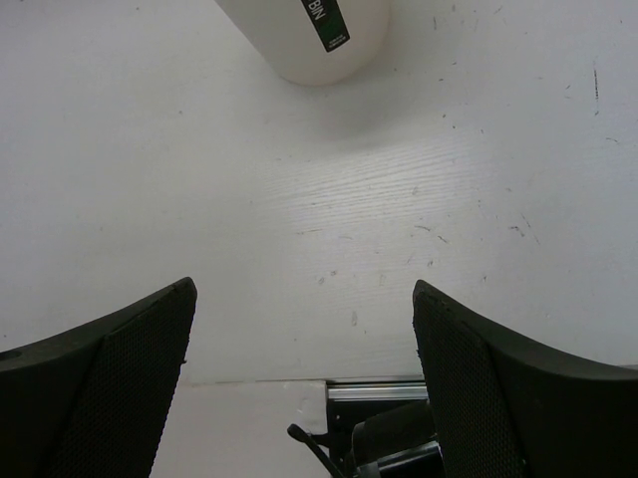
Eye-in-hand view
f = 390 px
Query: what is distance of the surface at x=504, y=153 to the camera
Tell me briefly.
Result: Maybe 379 millimetres.
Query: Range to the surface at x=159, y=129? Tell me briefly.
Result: Estimated at 516 millimetres.
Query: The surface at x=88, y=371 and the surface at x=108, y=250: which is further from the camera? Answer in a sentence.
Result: The more distant is the surface at x=108, y=250.
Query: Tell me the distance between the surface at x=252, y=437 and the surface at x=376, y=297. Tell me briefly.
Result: Roughly 199 millimetres.
